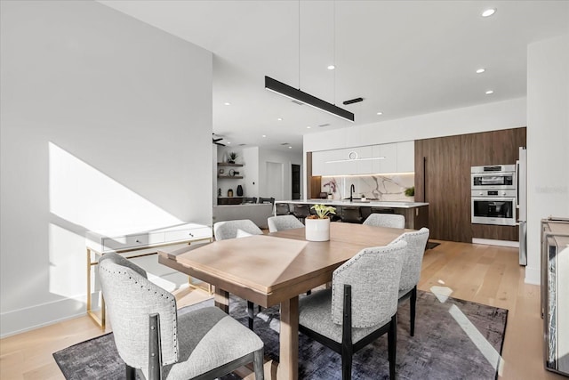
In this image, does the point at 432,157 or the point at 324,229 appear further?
the point at 432,157

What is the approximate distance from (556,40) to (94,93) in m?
4.88

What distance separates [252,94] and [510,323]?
4.60 m

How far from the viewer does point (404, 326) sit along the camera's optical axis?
2365 mm

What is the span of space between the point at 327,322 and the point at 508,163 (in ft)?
18.9

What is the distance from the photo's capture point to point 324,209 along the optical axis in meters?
2.28

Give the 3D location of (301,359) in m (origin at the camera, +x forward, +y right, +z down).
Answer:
(1.88, 0.11, 1.11)

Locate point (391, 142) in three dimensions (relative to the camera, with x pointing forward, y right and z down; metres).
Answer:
(6.98, 2.60, -1.14)

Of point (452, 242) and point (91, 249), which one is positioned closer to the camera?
point (91, 249)

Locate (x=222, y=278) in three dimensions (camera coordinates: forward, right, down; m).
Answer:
(1.38, -0.30, 0.42)

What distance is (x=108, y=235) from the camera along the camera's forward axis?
8.07 ft

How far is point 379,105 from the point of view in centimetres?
574

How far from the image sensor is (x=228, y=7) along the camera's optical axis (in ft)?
8.79

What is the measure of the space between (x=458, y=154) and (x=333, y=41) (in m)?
4.15

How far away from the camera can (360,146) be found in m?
7.56

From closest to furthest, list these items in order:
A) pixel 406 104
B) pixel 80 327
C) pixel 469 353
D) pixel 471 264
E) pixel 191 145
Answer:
pixel 469 353, pixel 80 327, pixel 191 145, pixel 471 264, pixel 406 104

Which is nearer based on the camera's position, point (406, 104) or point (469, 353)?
point (469, 353)

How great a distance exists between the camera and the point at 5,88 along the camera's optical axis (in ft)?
7.23

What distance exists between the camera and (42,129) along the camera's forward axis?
93.0 inches

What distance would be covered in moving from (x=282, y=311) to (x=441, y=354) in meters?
1.27

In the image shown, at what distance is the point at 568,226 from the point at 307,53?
3.05 m

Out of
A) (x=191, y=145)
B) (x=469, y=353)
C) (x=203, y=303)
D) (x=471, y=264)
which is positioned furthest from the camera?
(x=471, y=264)

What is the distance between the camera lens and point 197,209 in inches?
134
